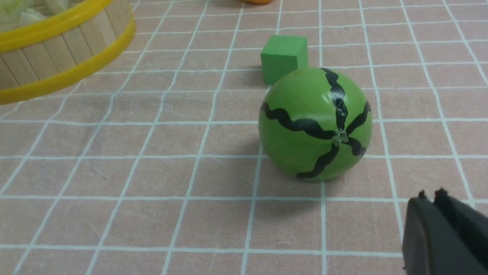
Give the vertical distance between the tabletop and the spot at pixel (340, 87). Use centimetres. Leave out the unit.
7.2
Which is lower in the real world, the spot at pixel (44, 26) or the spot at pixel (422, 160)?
spot at pixel (422, 160)
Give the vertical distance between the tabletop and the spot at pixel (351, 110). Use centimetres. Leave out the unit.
6.4
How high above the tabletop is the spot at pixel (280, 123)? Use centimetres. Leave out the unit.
5.9
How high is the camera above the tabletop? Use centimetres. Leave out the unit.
21.4
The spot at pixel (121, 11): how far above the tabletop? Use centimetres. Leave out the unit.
3.3
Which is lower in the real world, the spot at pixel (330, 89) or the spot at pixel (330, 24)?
spot at pixel (330, 24)
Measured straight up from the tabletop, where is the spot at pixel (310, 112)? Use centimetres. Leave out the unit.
6.7
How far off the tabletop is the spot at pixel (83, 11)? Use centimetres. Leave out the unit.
5.9
